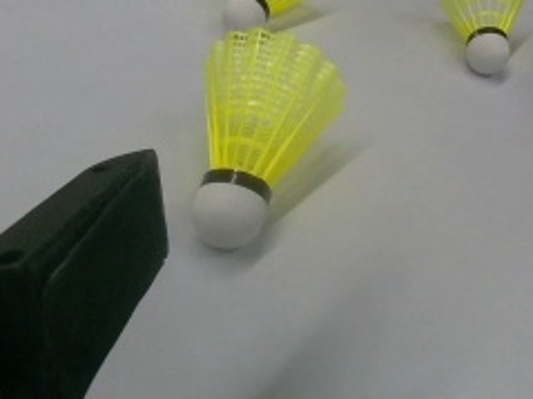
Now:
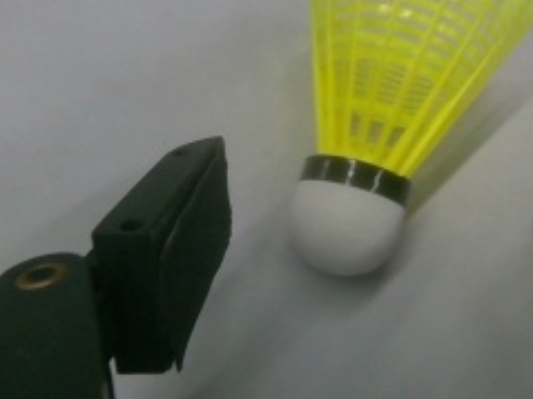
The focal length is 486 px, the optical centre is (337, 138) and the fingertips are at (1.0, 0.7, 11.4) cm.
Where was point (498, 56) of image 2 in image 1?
[319, 112]
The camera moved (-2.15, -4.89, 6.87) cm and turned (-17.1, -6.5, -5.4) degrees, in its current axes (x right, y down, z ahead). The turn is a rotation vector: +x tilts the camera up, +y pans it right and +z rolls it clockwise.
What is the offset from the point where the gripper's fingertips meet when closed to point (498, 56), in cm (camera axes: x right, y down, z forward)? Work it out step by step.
In image 1: (319, 112)
Lens distortion: small
With the camera's turn undone = (319, 112) rotated by (17.1, 6.5, 5.4) degrees = (385, -40)
Parallax in x = 385 - 498 = -113 px
Pixels from centre = 385 - 337 = 48 px
Depth = (focal length * move right - pixels from centre * move ahead) / parallax = (486 * (-2.15) - 48 * 6.87) / (-113) = (-1044.9 - 329.76) / (-113) = -1374.66 / (-113) = 12.2 cm
Right of the camera = (x - centre x) * depth / focal length = (498 - 337) * 12.2 / 486 = 4.0 cm
Down from the camera = (y - centre y) * depth / focal length = (56 - 138) * 12.2 / 486 = -2.1 cm
From the fingertips = (right, down, depth) - fingertips = (4.0, -2.1, 12.2) - (1.0, 0.7, 11.4) = (3.0, -2.8, 0.8) cm
Between the fingers? no
